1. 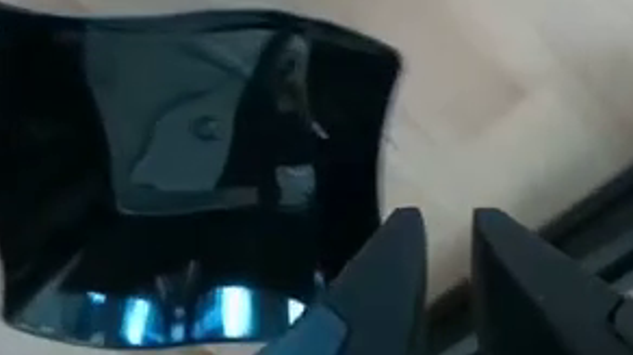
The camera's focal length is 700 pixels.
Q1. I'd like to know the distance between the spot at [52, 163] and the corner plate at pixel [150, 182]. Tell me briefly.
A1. Just about 0.024 m.

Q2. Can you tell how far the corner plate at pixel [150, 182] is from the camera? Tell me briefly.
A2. Approximately 0.193 m.

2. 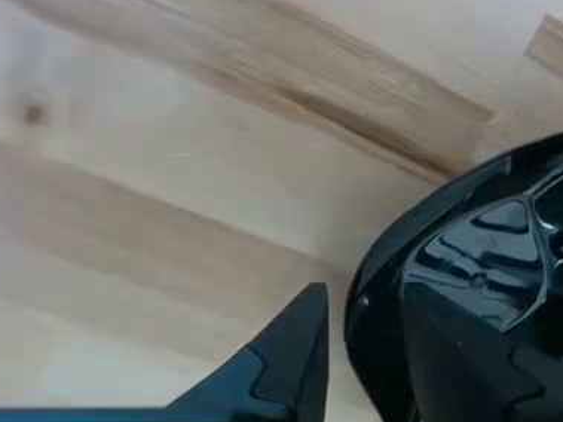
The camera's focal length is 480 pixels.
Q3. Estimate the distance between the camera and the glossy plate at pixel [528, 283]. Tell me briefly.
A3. Roughly 0.113 m.

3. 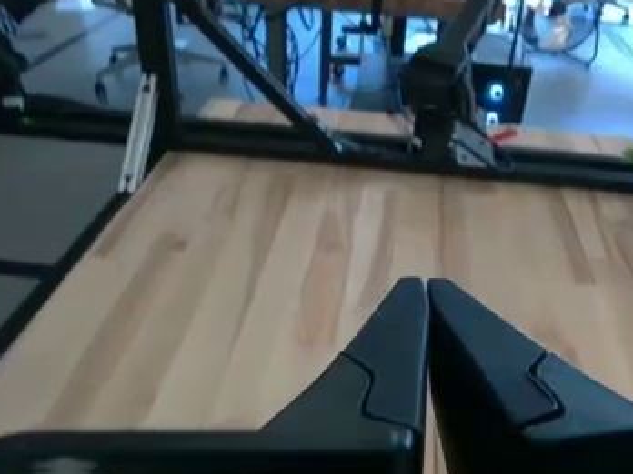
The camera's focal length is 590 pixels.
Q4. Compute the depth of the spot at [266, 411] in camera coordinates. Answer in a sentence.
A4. The camera is 0.480 m from the spot at [266, 411].

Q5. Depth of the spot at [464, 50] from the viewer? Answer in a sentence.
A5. It's roughly 0.710 m from the lens.

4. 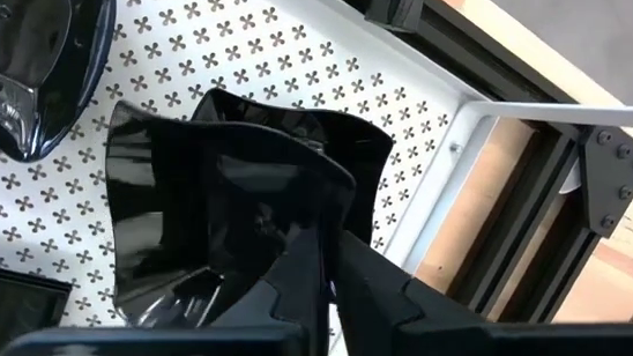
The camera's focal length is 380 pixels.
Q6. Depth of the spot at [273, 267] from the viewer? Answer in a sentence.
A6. That's 0.080 m.

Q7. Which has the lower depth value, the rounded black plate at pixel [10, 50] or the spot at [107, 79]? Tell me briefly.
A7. The rounded black plate at pixel [10, 50], I think.

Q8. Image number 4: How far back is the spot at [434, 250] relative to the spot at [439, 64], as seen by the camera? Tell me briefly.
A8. by 0.035 m

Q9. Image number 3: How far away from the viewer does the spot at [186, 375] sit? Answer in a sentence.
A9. I'd estimate 0.511 m.

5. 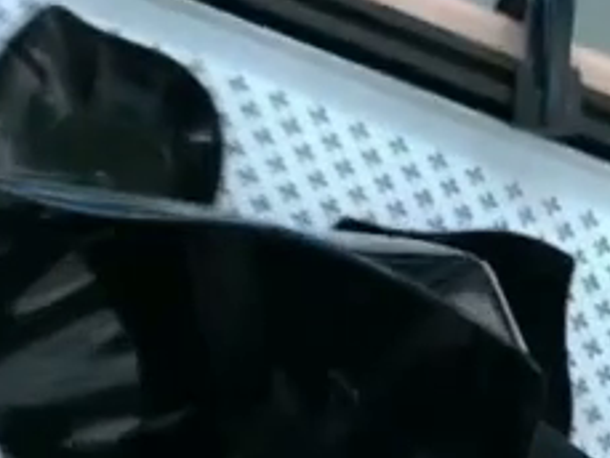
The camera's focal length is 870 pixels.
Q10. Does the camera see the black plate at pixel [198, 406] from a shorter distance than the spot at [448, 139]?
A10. yep

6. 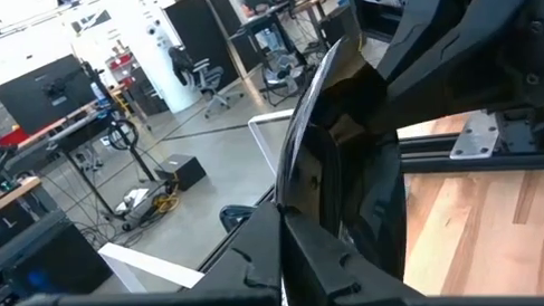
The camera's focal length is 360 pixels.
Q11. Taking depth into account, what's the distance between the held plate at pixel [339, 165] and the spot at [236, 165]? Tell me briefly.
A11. Approximately 3.112 m.

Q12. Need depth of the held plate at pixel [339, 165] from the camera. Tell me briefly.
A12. 0.139 m.

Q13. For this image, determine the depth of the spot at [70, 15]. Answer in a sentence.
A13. It's roughly 4.453 m from the lens.

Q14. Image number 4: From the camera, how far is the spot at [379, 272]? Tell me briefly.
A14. 0.078 m, roughly.

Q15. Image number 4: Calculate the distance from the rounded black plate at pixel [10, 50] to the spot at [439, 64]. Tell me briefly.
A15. Approximately 0.190 m.

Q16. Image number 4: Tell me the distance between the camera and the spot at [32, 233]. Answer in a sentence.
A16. I'd say 0.166 m.

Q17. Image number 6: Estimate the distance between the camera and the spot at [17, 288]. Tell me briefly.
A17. Depth: 2.162 m.

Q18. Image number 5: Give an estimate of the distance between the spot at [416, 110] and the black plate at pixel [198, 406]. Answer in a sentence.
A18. I'd say 0.229 m.

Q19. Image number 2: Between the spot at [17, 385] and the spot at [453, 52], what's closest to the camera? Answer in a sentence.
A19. The spot at [453, 52] is closer to the camera.

